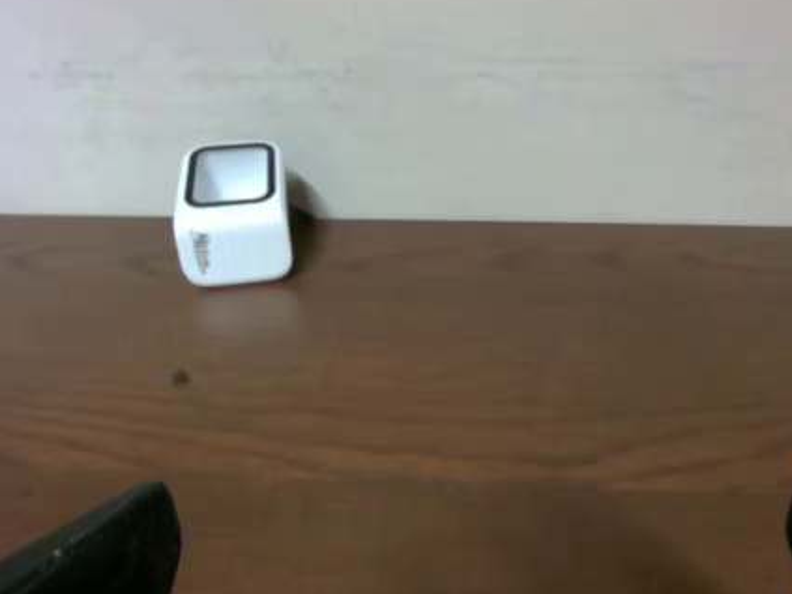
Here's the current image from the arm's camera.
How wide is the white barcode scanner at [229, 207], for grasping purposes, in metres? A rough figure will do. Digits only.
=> 0.09
